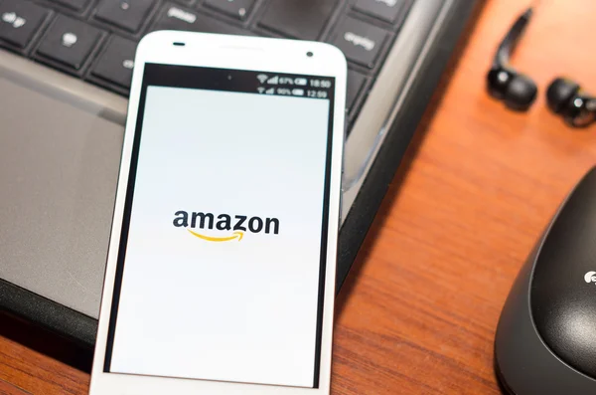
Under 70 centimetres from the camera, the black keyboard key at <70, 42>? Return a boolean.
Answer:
true
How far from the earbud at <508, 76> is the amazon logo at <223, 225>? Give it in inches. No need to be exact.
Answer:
4 inches
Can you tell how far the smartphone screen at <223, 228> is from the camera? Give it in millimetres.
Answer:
275 millimetres
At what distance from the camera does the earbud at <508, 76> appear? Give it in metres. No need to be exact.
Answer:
0.31 metres
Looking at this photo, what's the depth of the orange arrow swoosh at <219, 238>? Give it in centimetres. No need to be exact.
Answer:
27 centimetres
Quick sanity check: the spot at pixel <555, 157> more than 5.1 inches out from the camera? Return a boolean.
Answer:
true
